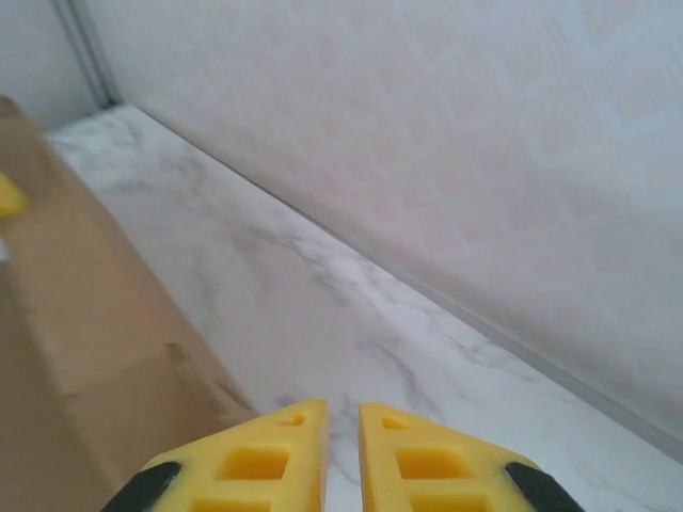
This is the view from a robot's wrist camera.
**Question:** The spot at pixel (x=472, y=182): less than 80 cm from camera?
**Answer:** Yes.

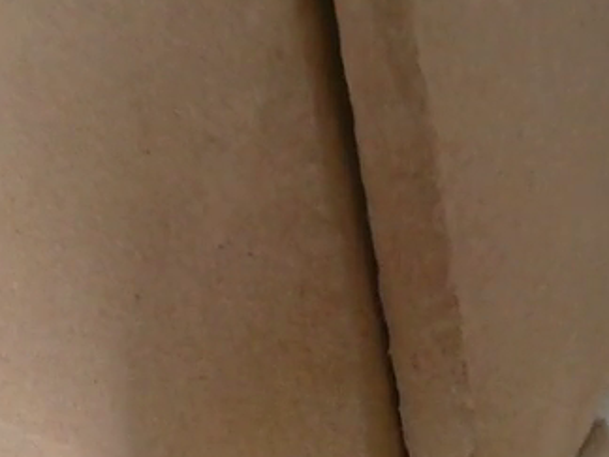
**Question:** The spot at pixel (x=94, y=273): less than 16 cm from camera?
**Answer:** Yes.

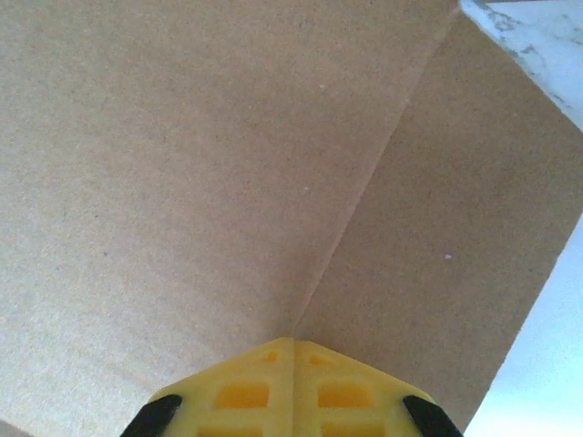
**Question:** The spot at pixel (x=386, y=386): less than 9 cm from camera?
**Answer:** Yes.

